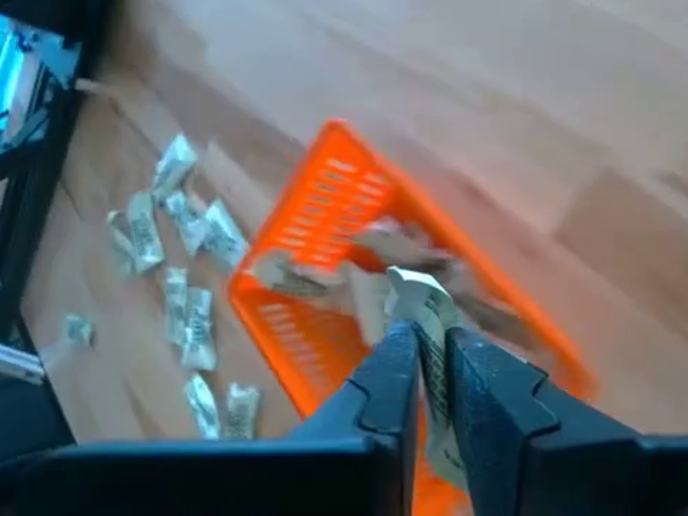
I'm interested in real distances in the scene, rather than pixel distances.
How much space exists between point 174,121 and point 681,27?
0.356m

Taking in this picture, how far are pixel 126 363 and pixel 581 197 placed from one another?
408 mm

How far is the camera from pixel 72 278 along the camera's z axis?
1.709 feet

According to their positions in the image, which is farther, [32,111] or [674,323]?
[32,111]

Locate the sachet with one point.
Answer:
(419,287)

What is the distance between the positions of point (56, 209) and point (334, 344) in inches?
17.15

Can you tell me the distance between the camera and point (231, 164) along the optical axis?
0.350 metres

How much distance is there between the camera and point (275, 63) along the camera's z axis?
1.056 feet

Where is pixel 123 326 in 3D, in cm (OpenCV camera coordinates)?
(-20.0, 6.3, 44.7)

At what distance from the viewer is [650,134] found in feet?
0.575

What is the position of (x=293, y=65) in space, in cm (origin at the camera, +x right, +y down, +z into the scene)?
(-3.2, -12.6, 31.1)

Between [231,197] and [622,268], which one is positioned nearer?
[622,268]

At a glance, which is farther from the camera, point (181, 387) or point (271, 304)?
point (181, 387)

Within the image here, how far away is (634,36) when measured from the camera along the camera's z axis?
0.179m

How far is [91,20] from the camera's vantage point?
18.40 inches

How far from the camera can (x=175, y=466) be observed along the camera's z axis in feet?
0.122

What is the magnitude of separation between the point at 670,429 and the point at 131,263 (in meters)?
0.422

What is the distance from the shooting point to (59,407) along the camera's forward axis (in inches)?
21.18
